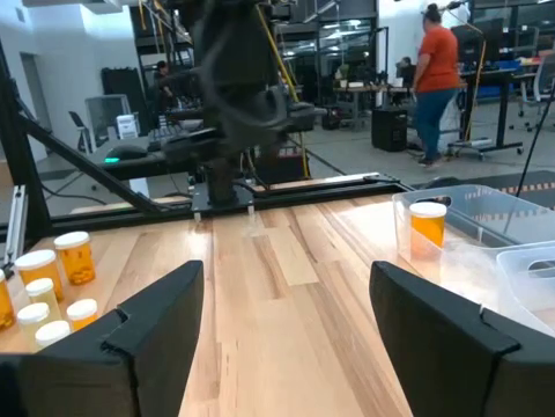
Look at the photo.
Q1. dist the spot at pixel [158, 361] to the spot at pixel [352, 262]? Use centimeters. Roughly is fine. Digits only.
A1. 48

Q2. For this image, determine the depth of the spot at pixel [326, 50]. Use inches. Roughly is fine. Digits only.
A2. 189

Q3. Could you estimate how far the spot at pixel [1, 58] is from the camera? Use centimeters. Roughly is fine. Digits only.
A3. 61

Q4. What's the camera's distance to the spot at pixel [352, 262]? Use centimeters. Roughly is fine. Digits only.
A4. 53

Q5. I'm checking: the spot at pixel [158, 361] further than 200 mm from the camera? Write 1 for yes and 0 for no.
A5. 0

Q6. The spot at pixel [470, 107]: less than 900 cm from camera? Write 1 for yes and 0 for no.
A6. 1

